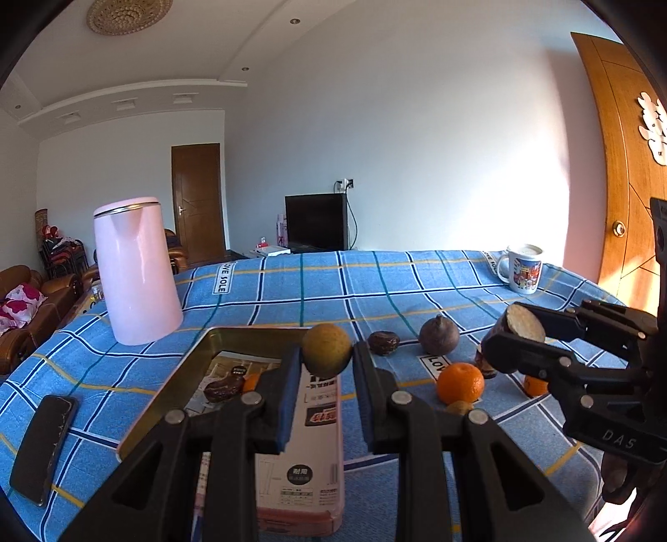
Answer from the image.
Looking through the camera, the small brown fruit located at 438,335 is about 10.5 inches away.
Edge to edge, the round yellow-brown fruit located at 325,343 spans 0.9 inches.
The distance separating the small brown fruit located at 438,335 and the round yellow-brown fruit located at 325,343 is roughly 8.0 inches.
